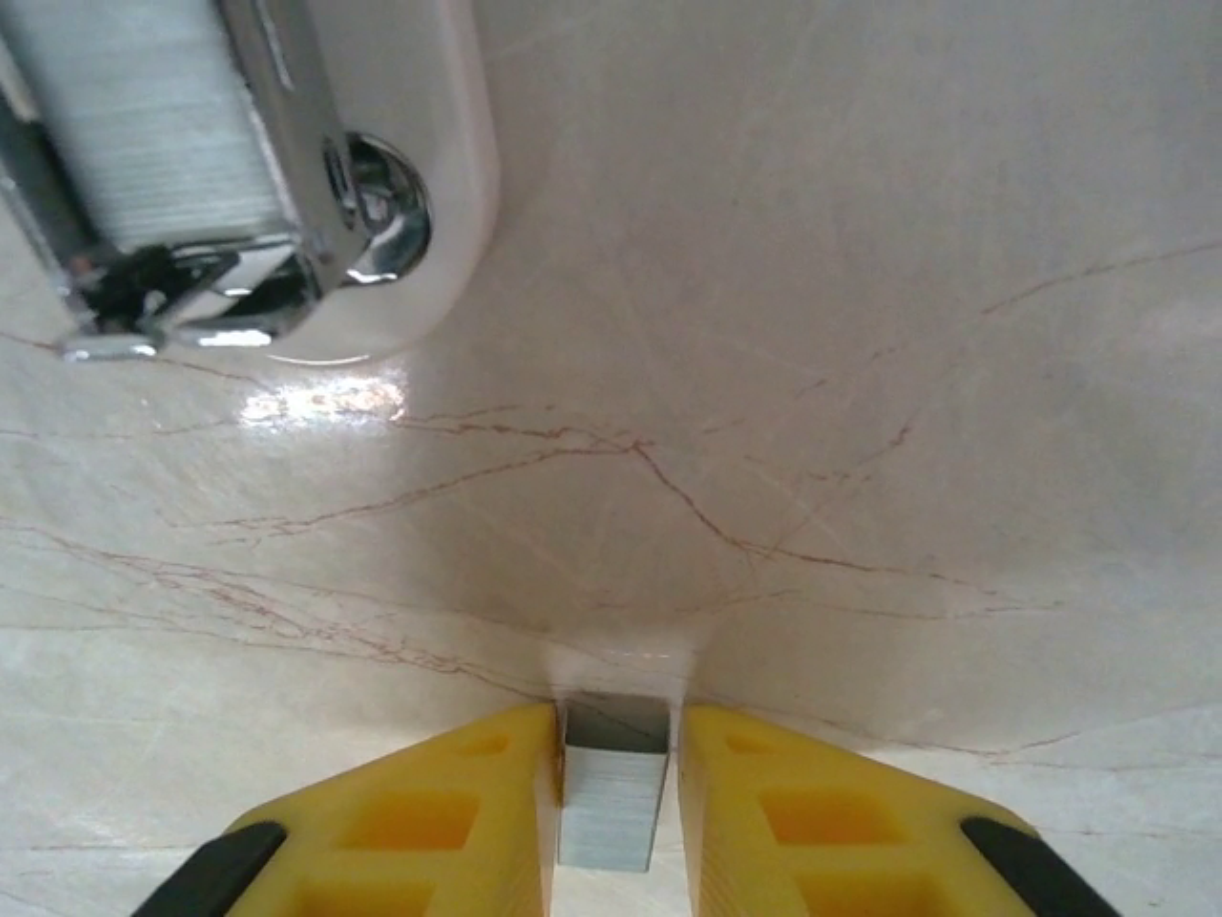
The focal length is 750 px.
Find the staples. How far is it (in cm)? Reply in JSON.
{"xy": [615, 814], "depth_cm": 9.6}
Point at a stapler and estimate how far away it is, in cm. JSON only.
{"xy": [249, 172], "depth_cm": 3.9}
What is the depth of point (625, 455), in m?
0.070
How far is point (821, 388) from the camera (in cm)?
6.5
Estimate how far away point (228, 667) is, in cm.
9.1
